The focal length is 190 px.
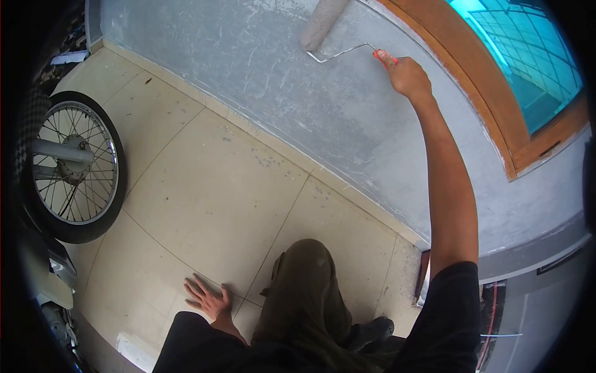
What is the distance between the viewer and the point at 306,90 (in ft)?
1.81

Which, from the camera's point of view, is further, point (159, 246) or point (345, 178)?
point (345, 178)

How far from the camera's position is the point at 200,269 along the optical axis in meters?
0.54

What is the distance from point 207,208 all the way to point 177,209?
0.12m

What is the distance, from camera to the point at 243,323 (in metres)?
0.51

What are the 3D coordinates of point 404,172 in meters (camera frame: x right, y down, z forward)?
(0.366, -0.046, 0.648)

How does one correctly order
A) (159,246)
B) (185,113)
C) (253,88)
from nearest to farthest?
1. (159,246)
2. (253,88)
3. (185,113)

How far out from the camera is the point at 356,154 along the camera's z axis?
685 mm

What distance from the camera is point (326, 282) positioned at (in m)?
0.55

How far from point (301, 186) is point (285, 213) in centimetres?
14.3

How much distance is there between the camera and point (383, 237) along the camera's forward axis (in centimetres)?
91.3

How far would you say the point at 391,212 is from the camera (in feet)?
2.85

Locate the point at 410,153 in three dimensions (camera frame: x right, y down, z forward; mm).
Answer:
(353, -107, 575)

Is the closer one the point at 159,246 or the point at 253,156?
the point at 159,246

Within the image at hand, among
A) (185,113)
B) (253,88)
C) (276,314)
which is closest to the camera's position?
(276,314)

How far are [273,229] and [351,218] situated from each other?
1.216ft

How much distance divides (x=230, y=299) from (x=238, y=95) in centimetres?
75.3

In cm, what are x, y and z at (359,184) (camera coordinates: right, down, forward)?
(22.8, 0.0, 80.6)

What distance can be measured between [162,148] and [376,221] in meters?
1.06

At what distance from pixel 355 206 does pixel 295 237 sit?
1.135 ft

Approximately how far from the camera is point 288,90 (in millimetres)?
575

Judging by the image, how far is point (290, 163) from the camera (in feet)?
2.76

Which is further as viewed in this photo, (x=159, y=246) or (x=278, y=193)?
(x=278, y=193)
